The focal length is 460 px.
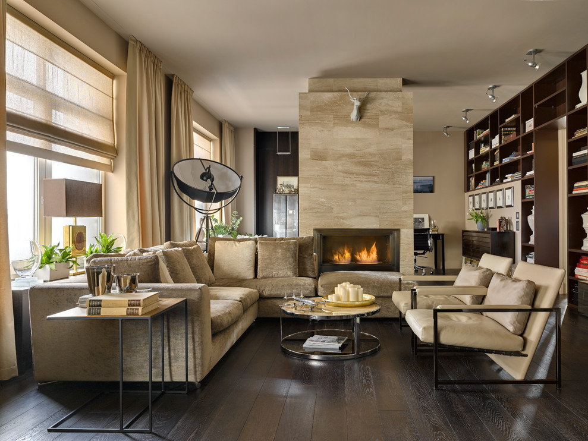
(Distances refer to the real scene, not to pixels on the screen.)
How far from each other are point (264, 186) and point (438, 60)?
5.10 metres

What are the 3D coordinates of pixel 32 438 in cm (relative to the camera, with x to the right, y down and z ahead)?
(-122, 102, 216)

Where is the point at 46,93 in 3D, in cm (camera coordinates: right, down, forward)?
(-200, -103, 374)

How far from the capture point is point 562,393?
2686 mm

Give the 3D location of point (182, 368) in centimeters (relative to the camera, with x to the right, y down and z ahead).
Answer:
(-68, 90, 280)

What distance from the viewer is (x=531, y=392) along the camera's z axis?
2720mm

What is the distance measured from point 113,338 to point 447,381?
2.03 meters

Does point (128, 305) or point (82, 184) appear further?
point (82, 184)

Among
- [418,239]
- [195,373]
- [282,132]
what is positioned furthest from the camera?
[282,132]

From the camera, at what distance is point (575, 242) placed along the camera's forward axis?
218 inches

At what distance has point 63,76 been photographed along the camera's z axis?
3986 mm

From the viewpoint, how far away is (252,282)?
484 cm

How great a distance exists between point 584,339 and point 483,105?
15.4ft

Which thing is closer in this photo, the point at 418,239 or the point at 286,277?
the point at 286,277

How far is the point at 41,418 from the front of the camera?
7.85 feet

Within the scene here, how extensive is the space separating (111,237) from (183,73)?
8.35ft

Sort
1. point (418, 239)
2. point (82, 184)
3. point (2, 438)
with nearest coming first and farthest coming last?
point (2, 438) → point (82, 184) → point (418, 239)

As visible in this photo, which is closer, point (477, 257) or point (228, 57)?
point (228, 57)

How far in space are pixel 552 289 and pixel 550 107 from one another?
15.1 feet

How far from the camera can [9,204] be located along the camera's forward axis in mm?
3451

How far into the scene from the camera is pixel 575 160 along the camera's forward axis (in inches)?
214

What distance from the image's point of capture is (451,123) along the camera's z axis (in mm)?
9068

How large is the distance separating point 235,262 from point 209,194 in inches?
31.8
